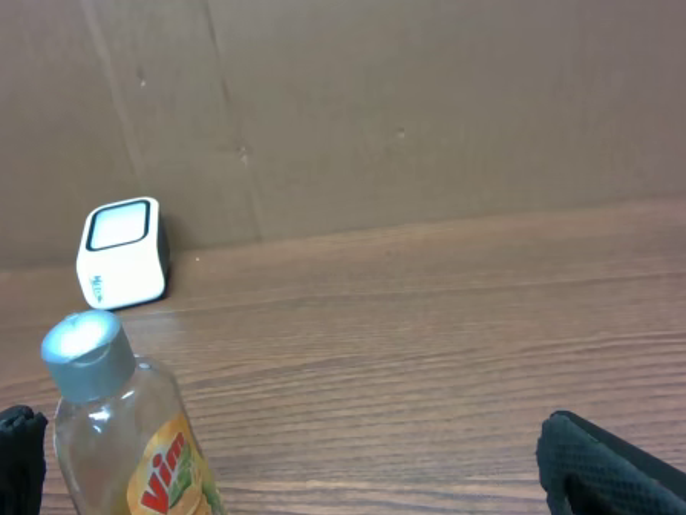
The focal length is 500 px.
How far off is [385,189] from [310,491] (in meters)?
0.384

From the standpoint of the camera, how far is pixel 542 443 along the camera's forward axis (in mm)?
99

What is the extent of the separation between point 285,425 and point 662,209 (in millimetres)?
477

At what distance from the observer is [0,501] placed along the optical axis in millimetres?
78

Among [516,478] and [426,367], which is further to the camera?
[426,367]

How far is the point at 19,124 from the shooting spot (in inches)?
23.78

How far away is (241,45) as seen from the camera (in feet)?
1.770

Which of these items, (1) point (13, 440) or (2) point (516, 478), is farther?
(2) point (516, 478)

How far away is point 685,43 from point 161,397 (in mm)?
577

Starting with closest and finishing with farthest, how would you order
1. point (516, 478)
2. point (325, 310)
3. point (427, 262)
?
point (516, 478) → point (325, 310) → point (427, 262)

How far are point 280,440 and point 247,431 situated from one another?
0.029 m

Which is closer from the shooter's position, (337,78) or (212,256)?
(337,78)

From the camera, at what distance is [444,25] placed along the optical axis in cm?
51.6

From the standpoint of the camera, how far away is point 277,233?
64.6cm

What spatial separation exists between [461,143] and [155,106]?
0.363 meters

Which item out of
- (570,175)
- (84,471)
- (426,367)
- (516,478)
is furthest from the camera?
(570,175)

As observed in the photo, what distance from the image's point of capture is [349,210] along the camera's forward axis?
62.2 cm

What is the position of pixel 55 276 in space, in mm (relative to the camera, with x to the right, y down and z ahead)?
(-395, 26, 651)

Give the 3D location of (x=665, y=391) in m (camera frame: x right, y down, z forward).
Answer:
(0.207, 0.087, 0.337)

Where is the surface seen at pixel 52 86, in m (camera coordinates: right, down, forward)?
(-0.357, -0.210, 0.577)

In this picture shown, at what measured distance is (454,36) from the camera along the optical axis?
1.705ft

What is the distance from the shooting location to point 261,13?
52.2cm

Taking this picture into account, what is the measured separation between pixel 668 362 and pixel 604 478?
0.339 metres
